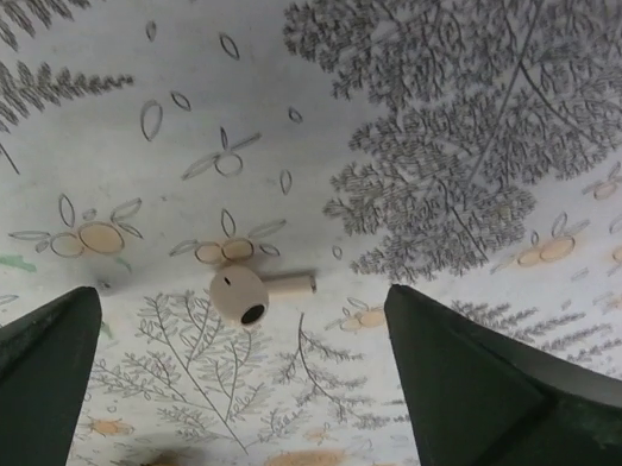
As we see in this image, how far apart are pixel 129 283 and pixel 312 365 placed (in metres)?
0.085

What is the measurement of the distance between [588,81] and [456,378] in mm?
69

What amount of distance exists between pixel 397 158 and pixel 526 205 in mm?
43

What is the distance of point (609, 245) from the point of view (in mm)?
167

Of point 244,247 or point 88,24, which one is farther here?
point 244,247

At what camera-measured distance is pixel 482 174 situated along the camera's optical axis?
13.4cm

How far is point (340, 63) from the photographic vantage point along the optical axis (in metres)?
0.103

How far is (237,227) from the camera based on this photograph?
135 millimetres

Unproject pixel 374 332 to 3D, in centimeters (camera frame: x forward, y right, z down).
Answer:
(18.8, 2.2, 3.5)

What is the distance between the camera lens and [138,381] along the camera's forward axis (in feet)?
0.634

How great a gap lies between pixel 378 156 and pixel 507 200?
0.137 feet

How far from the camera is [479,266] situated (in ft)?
0.544

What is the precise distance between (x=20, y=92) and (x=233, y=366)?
0.426 ft

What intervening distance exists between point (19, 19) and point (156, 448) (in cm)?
22.2

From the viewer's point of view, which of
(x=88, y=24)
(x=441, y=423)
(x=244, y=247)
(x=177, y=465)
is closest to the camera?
(x=88, y=24)

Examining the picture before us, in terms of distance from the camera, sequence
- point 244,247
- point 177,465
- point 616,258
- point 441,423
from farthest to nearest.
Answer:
1. point 177,465
2. point 616,258
3. point 244,247
4. point 441,423

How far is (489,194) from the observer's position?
14.0cm

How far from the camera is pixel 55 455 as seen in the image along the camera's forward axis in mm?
107

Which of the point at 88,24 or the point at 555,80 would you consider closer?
the point at 88,24

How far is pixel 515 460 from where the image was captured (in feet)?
0.269

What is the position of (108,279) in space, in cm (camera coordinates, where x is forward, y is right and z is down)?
(14.4, -5.9, 1.4)

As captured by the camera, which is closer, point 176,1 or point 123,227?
point 176,1

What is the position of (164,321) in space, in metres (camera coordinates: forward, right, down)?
(0.164, -0.048, 0.029)
